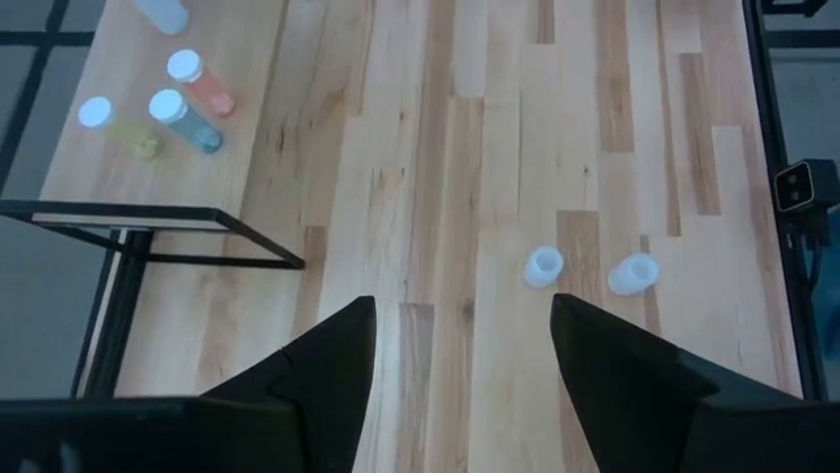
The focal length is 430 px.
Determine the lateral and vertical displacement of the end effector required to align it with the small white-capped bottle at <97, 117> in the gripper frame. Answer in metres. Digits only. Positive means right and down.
(-0.267, -0.034)
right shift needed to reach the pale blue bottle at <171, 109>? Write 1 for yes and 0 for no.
0
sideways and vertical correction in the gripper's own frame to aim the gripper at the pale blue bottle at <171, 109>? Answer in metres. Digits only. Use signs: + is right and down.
(-0.206, -0.040)
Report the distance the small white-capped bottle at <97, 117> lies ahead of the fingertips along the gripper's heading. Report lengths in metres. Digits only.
0.245
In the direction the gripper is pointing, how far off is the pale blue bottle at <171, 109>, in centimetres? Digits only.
24.3
